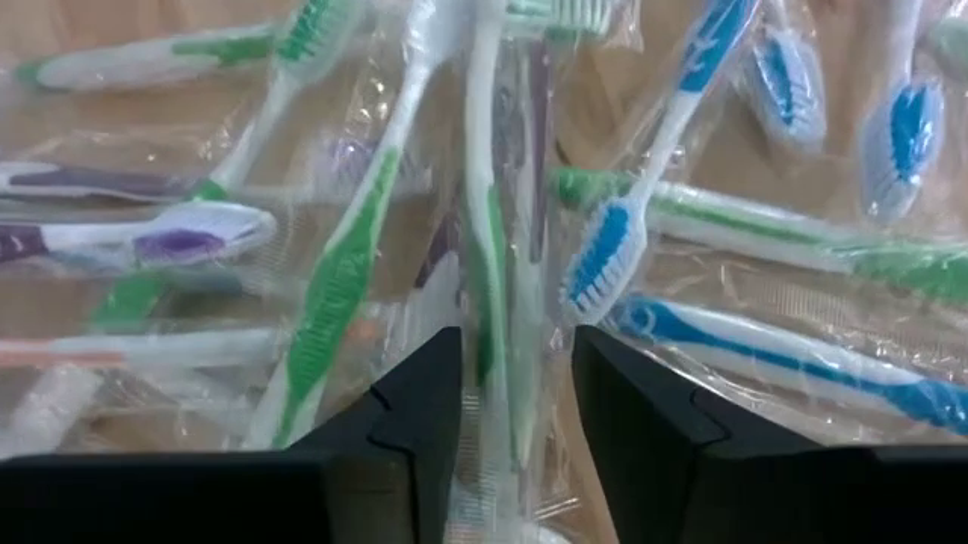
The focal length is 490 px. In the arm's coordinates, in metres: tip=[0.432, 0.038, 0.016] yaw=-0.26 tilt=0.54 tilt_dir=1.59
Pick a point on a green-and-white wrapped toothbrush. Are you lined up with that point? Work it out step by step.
Green-and-white wrapped toothbrush: at (493, 274)
Spot straight below the gripper: (531, 351)
Error right in the picture: about -0.008 m
Error up in the picture: about 0.018 m
Picture right, in the arm's axes = (cos(yaw), sin(yaw)) = (cos(-0.26), sin(-0.26)) = (0.966, -0.257)
Picture up, in the arm's axes = (-sin(yaw), cos(yaw)) = (0.257, 0.966)
Move = error right * picture right + error up * picture up = -0.008 * (0.966, -0.257) + 0.018 * (0.257, 0.966) = (-0.003, 0.019) m
Target = tip + move = (0.432, 0.038) + (-0.003, 0.019) = (0.429, 0.057) m
Length of the move = sqrt((-0.003)^2 + 0.019^2) = 0.019 m
Lined up (within 0.02 m)? 0.019 < 0.02, so yes
